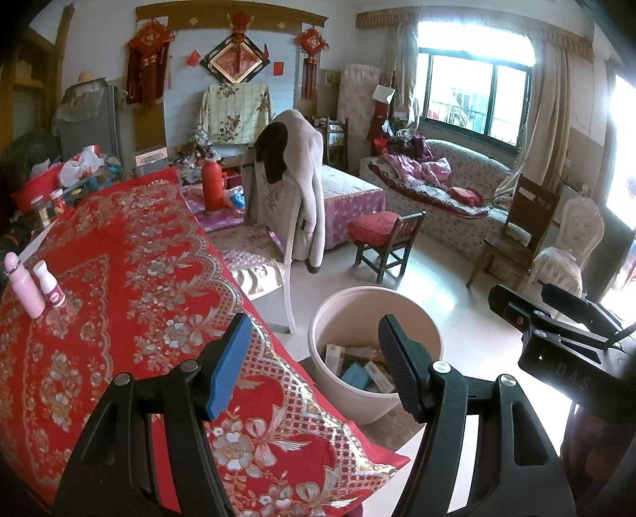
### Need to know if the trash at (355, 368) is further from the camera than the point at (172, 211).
no

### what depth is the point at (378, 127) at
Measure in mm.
2876 mm

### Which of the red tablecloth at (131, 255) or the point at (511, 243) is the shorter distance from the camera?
the red tablecloth at (131, 255)

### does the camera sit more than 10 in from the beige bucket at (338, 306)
yes

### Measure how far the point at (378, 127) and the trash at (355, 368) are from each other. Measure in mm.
3190 mm

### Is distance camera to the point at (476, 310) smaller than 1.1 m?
no

